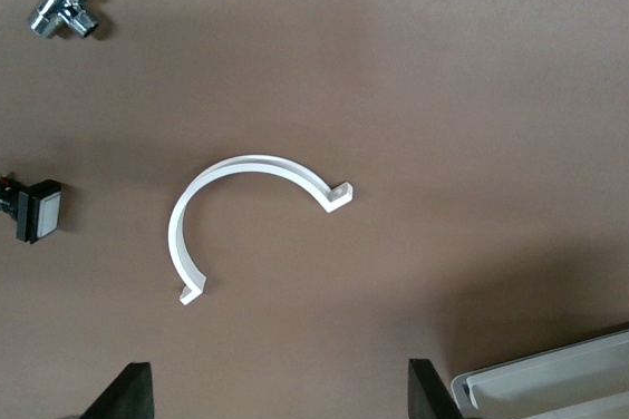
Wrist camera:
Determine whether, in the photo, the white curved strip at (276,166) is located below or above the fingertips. above
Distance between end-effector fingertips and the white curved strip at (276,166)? about 223 millimetres
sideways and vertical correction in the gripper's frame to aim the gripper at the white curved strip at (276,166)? left by 19 millimetres, up by 77 millimetres
